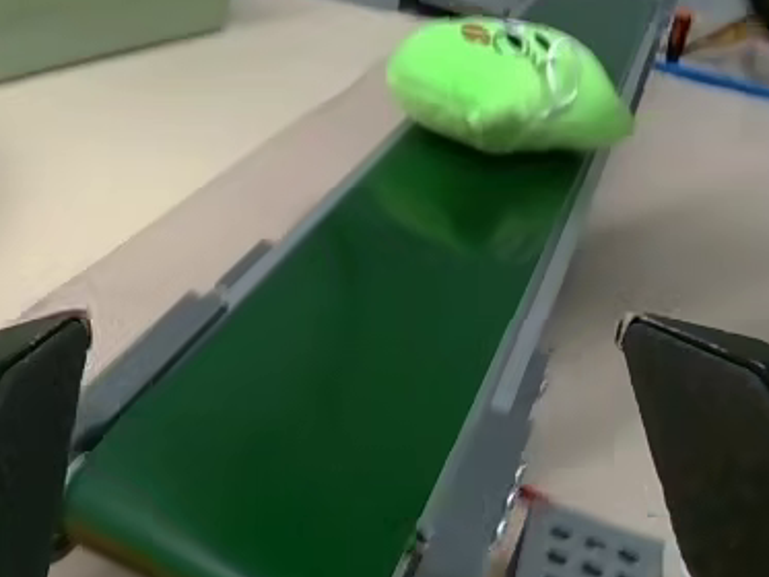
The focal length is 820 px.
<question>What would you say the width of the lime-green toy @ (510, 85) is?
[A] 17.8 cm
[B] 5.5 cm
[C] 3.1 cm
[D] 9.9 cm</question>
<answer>B</answer>
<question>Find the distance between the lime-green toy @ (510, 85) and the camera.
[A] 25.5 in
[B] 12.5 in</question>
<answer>B</answer>
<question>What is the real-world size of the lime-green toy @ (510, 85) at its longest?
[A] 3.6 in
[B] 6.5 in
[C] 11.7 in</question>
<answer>A</answer>
